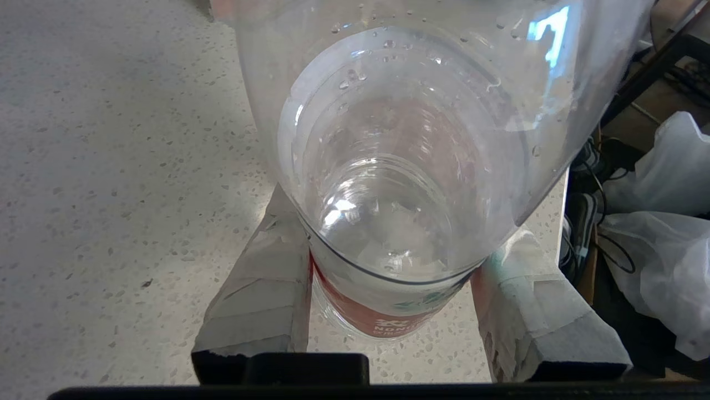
The speckled stone counter @ (111, 166) and the spot at pixel (688, 311) are 96.1 centimetres apart.
Looking through the camera, the spot at pixel (202, 209) is about 17.8 centimetres away.
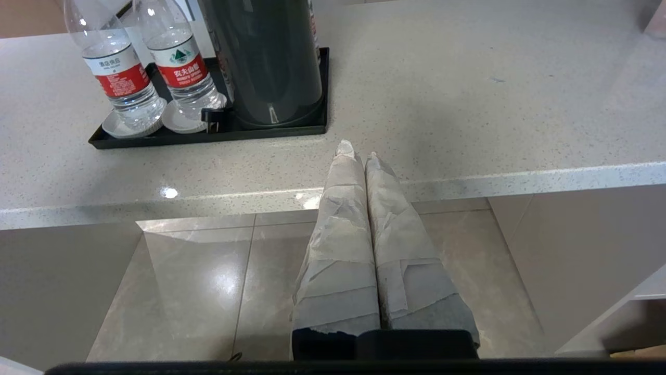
The tray @ (317, 124) and the spot at pixel (159, 173) are 21.0 centimetres apart.
Looking through the camera, the tray @ (317, 124) is about 45.1 centimetres away.
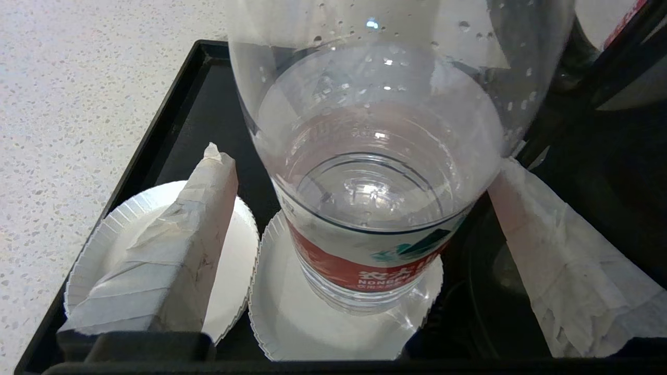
The white coaster @ (292, 318) and the spot at pixel (266, 329) are 1.3 centimetres apart.
Looking through the camera, the white coaster @ (292, 318) is about 15.6 centimetres away.
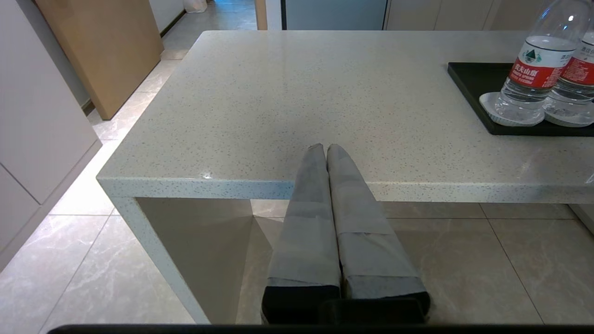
The spot at pixel (429, 15) and the counter @ (287, 102) are 179.8 centimetres apart.
Looking through the camera, the counter @ (287, 102) is about 55.9 centimetres away.
